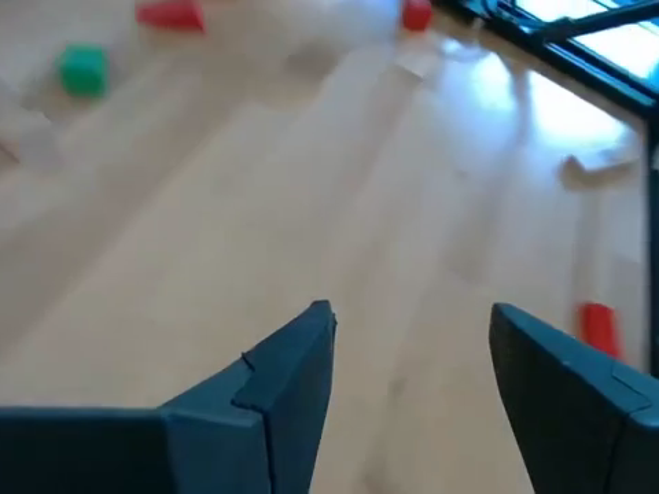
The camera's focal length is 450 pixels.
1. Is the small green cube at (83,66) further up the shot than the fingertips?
Yes.
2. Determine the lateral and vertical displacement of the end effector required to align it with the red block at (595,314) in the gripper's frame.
21.1 cm right and 15.1 cm down.
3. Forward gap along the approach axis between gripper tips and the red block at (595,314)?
29.2 cm.
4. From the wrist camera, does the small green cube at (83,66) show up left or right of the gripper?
Left.
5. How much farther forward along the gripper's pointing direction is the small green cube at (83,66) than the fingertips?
30.5 cm.
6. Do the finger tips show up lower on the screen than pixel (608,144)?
Yes.
